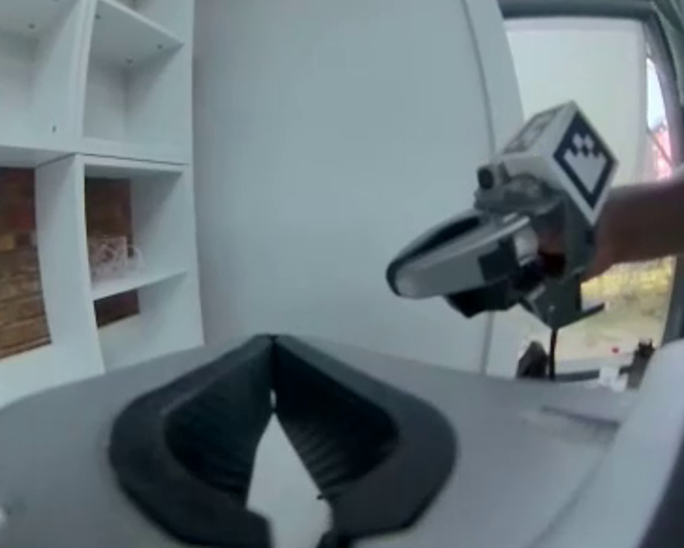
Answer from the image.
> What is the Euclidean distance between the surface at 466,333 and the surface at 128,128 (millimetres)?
1152 millimetres
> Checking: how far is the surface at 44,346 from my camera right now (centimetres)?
44.5 centimetres
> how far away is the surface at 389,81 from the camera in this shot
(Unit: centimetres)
73.9 centimetres
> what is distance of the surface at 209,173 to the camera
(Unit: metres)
0.911 metres
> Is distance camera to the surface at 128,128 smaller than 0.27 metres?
no
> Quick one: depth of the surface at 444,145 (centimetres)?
76.8 centimetres
